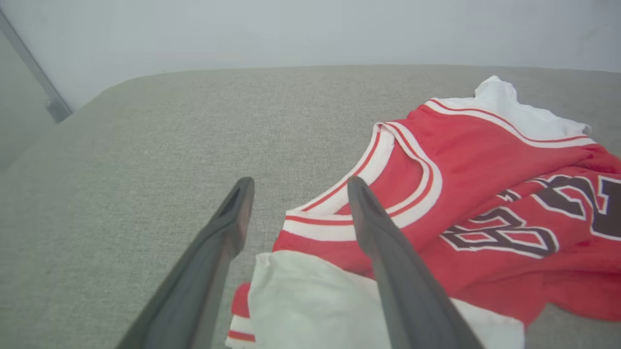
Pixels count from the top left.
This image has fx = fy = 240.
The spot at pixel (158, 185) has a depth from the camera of 21.4 centimetres.
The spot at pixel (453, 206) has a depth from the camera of 16.5 centimetres.
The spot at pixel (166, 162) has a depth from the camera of 23.4 centimetres.
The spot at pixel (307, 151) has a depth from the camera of 23.7 centimetres.
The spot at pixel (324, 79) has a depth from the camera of 36.5 centimetres.
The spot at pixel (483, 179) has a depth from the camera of 18.3 centimetres.
